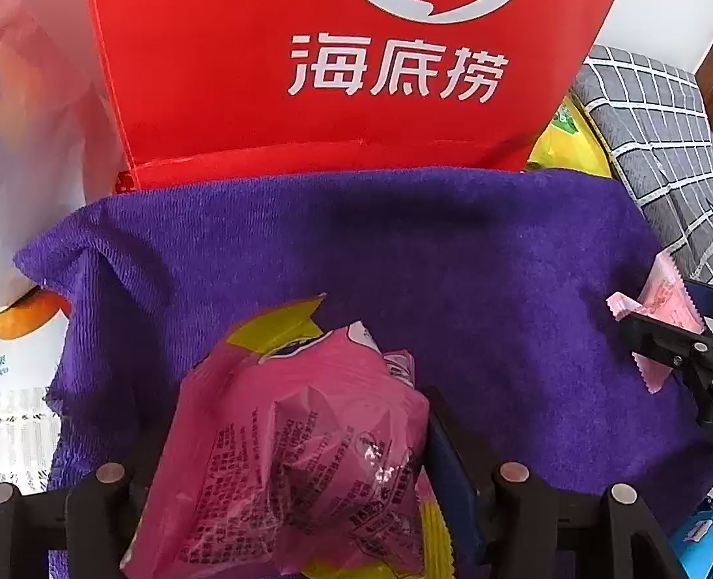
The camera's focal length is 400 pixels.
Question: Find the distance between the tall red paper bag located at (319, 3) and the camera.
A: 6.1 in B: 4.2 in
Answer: B

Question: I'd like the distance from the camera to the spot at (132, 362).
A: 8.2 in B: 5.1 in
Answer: B

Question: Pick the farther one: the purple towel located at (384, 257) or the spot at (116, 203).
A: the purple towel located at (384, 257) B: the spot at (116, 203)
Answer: A

